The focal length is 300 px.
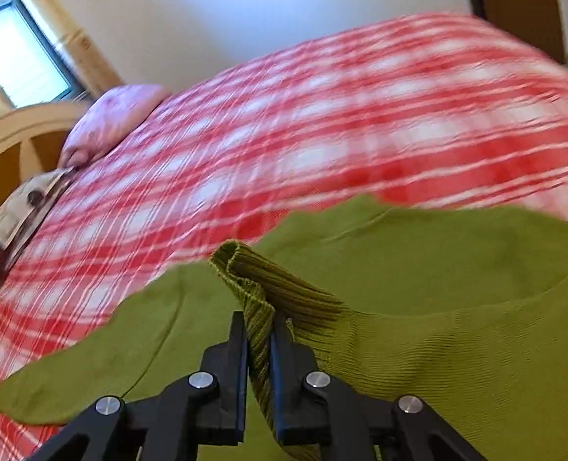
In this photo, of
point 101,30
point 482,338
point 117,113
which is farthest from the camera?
point 101,30

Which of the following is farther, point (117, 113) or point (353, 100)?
point (117, 113)

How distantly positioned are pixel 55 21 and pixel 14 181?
105.8 centimetres

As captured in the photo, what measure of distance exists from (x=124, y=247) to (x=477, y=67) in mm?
731

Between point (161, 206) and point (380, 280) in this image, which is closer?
point (380, 280)

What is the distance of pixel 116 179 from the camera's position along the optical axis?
0.735m

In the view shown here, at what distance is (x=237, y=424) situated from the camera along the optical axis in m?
0.062

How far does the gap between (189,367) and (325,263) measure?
15.5cm

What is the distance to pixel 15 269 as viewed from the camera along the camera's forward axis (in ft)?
2.257

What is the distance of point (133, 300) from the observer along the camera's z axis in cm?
33.4

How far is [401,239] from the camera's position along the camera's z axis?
9.91 inches

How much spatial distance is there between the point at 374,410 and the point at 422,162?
1.023ft

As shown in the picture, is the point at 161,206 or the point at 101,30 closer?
the point at 161,206

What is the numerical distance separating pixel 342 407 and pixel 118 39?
2.617m

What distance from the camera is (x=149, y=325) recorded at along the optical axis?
0.295 metres

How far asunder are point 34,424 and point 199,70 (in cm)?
229.4

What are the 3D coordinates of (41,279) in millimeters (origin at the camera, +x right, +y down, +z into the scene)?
(-569, 111, 536)

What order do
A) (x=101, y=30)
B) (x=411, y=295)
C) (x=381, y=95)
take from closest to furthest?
(x=411, y=295) → (x=381, y=95) → (x=101, y=30)

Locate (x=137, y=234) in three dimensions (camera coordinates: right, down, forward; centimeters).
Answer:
(-24.9, 0.5, 47.4)

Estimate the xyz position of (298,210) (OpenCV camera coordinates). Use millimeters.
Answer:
(16, -22, 337)

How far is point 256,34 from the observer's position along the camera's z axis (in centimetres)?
176.0

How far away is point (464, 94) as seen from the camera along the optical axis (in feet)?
1.251

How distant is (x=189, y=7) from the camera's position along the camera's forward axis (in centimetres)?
161.7
